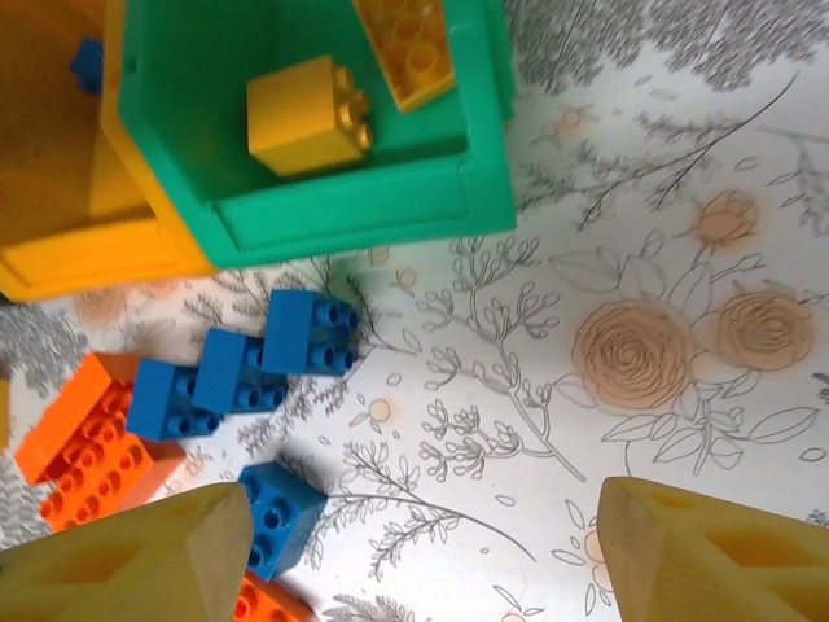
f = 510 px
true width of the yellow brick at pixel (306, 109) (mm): 49
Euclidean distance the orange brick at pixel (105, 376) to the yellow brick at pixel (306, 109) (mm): 141
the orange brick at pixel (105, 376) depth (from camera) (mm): 215
